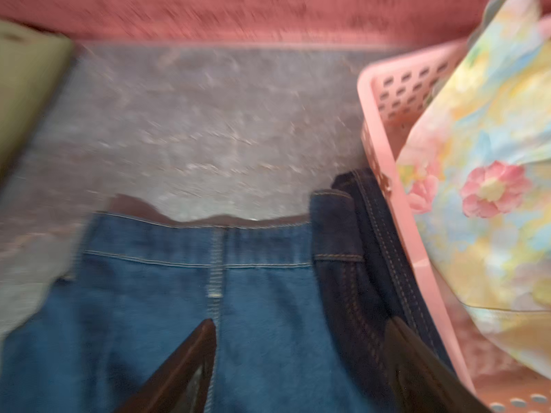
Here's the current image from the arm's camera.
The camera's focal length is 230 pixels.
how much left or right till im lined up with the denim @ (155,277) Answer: 14.2 cm to the left
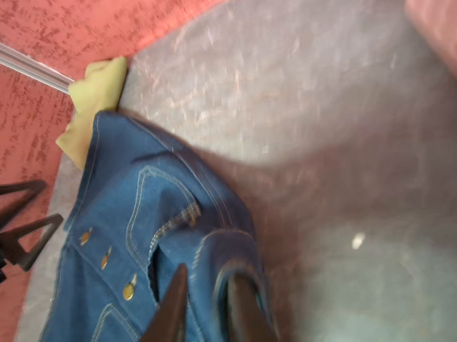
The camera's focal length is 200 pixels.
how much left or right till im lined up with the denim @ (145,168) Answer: 8.2 cm to the left
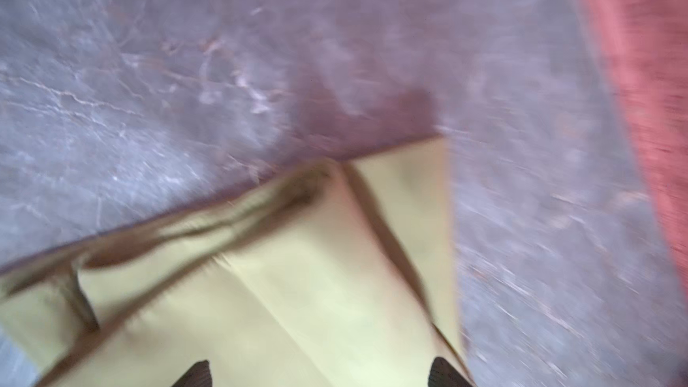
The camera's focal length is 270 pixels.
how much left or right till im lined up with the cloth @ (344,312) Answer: 1.3 cm to the right
